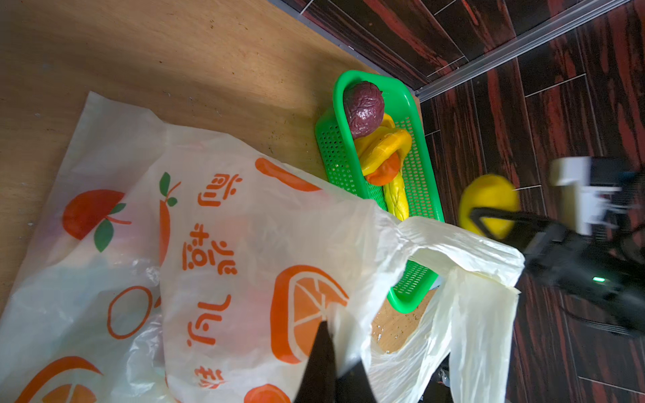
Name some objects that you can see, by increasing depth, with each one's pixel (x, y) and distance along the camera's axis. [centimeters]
orange fruit: [303, 295], 9.8 cm
orange fruit: [264, 166], 14.4 cm
orange fruit: [85, 211], 19.8 cm
green plastic basket: [334, 139], 35.5 cm
orange fruit: [386, 172], 43.9 cm

